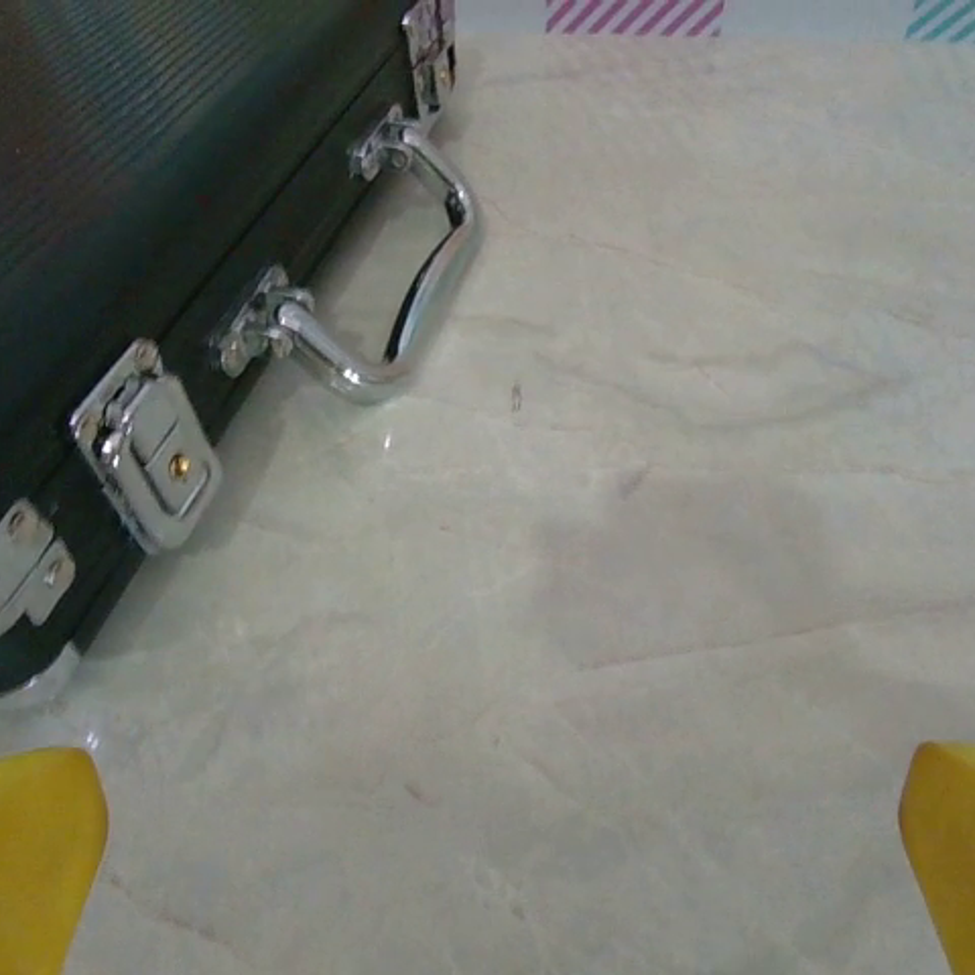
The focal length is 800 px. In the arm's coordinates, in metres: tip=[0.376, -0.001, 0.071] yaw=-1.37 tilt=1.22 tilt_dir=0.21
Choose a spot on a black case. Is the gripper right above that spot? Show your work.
Black case: at (86, 173)
Where the gripper would land: (505, 926)
Gap right in the picture ≈ -0.088 m
Gap up in the picture ≈ 0.130 m
Picture right, in the arm's axes = (cos(yaw), sin(yaw)) = (cos(-1.37), sin(-1.37)) = (0.199, -0.980)
Picture up, in the arm's axes = (-sin(yaw), cos(yaw)) = (0.980, 0.199)
Move = gap right × picture right + gap up × picture up = -0.088 × (0.199, -0.980) + 0.130 × (0.980, 0.199) = (0.110, 0.112) m
New position = tip + move = (0.376, -0.001) + (0.110, 0.112) = (0.486, 0.111) m
Length of the move = √(0.110² + 0.112²) = 0.157 m
Lined up (within 0.02 m)? 0.157 ≥ 0.02, so no
